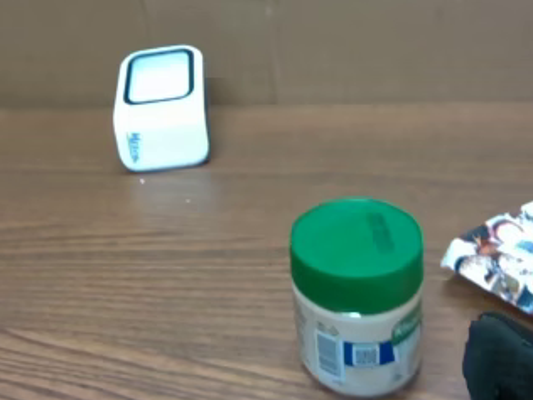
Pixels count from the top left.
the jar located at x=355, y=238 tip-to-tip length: 0.100 m
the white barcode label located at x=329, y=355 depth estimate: 0.274 m
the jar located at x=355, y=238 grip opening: 0.058 m
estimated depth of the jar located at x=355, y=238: 0.272 m
